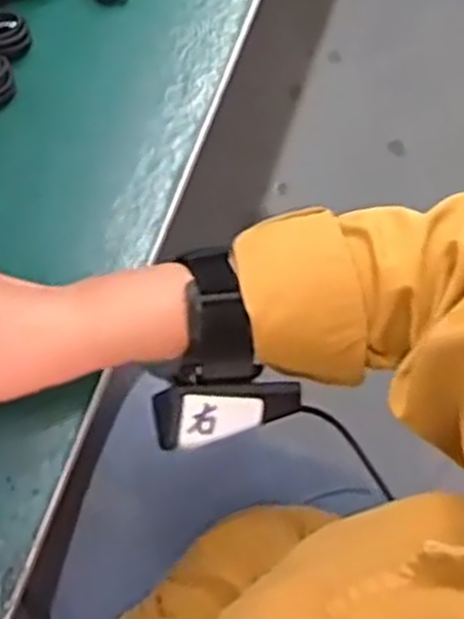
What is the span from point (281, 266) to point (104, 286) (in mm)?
85

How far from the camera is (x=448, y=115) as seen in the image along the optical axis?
1.393m

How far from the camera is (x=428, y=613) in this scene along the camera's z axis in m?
0.267

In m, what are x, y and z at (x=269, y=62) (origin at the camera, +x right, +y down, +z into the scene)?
(0.073, -0.460, 1.450)

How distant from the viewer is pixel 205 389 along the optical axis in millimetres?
402

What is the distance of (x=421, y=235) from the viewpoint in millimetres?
394

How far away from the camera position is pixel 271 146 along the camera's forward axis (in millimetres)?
1474

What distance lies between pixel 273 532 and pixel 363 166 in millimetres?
966

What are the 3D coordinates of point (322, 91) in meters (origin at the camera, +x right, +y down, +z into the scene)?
(0.156, -0.374, 1.351)

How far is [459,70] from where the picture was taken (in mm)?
1413

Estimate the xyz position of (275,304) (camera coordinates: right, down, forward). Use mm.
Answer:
(20, -4, 386)

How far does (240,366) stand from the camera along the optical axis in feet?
1.343

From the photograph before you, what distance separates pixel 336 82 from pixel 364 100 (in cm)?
5.7

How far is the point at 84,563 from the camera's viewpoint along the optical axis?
531mm

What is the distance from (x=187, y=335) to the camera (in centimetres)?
39.0

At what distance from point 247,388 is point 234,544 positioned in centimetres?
10.5
